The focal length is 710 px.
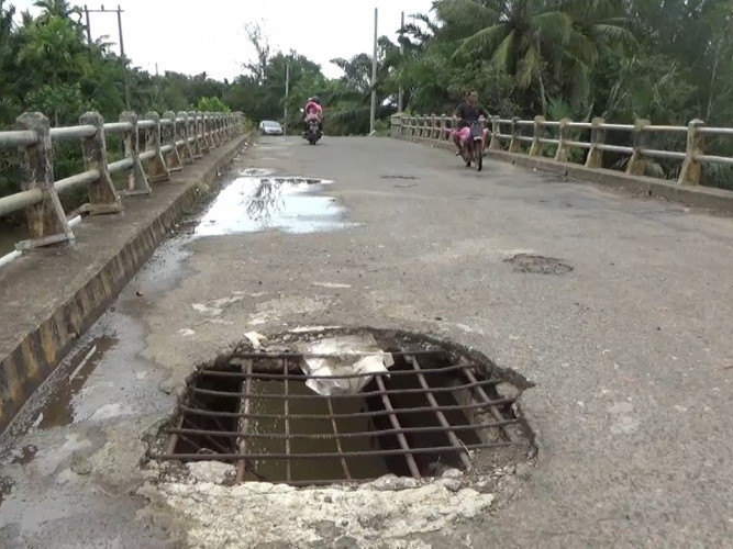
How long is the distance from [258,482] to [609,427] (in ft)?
4.44

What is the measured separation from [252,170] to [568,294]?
404 inches

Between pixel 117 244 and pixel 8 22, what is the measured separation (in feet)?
85.9

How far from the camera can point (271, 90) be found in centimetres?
7193

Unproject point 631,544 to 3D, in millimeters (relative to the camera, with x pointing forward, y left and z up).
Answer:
(2046, -768, -782)

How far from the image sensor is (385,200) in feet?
30.1

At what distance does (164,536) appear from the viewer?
2072mm

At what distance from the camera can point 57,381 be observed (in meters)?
3.20

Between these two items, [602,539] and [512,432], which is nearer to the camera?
[602,539]

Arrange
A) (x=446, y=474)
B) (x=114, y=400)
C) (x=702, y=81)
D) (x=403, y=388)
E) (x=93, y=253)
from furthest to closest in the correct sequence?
(x=702, y=81)
(x=93, y=253)
(x=403, y=388)
(x=114, y=400)
(x=446, y=474)

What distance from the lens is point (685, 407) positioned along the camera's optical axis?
115 inches

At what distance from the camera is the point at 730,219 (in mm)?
7839

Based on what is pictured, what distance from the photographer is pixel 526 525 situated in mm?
2125

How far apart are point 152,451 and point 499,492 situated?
1.24 m

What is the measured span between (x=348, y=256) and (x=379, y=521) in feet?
12.0

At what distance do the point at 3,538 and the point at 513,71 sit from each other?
23.8 m

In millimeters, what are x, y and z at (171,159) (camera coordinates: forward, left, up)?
(9810, 2707, 1598)

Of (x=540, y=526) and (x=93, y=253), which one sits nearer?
(x=540, y=526)

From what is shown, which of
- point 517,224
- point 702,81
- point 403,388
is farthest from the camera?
point 702,81

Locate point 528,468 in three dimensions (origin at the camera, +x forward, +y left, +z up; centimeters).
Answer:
(245, -56, -67)

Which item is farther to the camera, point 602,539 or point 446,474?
point 446,474

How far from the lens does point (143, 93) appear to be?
4252 centimetres

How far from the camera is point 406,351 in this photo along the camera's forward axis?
360 centimetres
